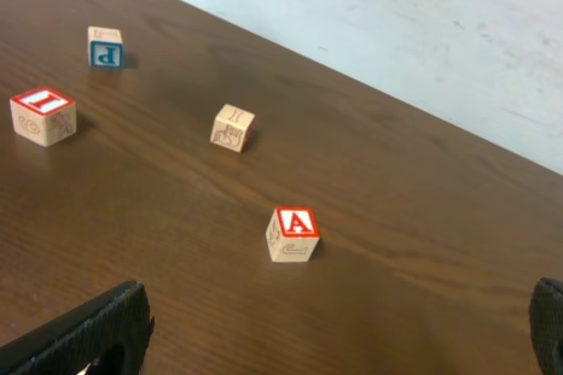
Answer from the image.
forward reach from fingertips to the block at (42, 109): 20.5 centimetres
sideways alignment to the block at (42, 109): left by 21.6 centimetres
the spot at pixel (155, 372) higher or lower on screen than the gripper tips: lower
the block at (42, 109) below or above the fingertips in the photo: above
